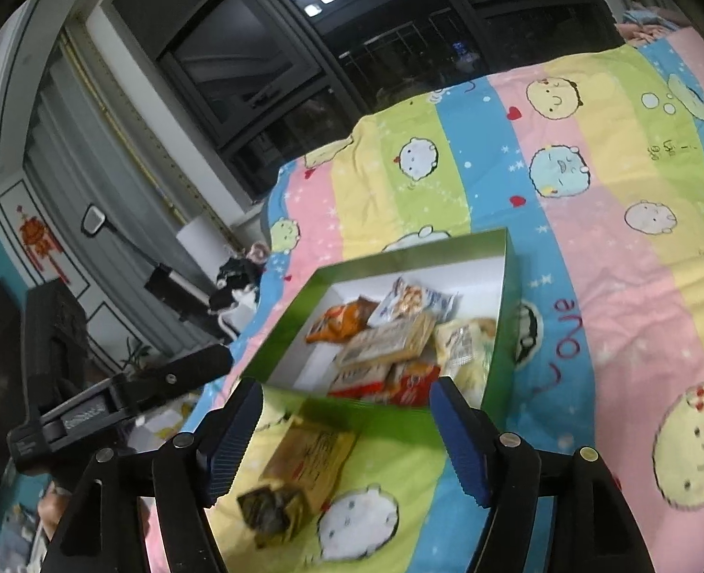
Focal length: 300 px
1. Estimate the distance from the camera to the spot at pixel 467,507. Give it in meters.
0.151
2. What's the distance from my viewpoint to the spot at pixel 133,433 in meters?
1.427
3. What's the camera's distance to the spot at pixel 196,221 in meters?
1.023
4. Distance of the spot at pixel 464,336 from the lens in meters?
0.230
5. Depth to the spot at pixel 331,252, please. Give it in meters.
0.575
